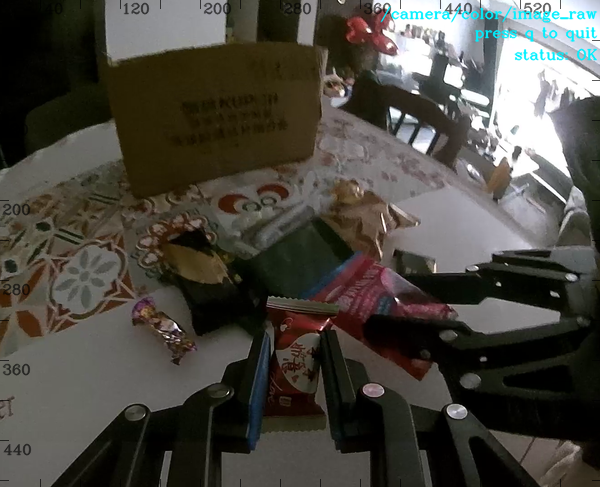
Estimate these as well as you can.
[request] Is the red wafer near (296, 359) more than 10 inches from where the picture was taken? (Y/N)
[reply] N
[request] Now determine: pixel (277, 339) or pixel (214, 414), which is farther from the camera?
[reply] Pixel (277, 339)
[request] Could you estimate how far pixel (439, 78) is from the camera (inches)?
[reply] 112.4 inches
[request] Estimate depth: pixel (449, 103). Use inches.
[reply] 117.3 inches
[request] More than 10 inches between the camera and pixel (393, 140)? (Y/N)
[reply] Y
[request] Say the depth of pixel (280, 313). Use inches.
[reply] 5.1 inches
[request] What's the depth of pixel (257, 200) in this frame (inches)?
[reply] 10.9 inches
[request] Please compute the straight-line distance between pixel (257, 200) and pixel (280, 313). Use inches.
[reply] 6.7 inches
